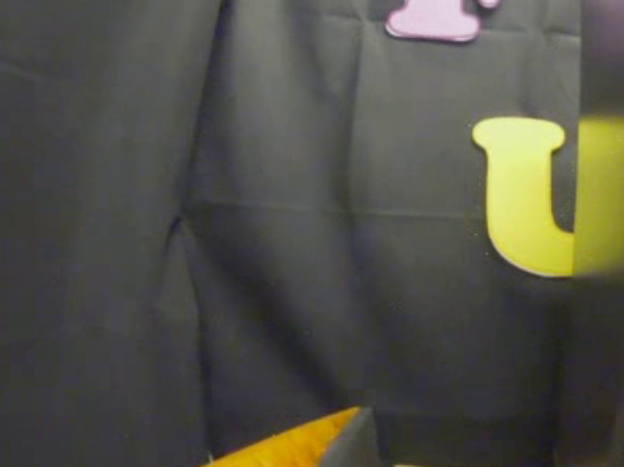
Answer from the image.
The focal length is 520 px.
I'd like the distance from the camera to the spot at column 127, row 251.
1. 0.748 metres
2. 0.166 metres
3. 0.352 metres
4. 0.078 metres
1. 0.748 metres
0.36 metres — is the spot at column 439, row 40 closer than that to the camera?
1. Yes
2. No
2. No
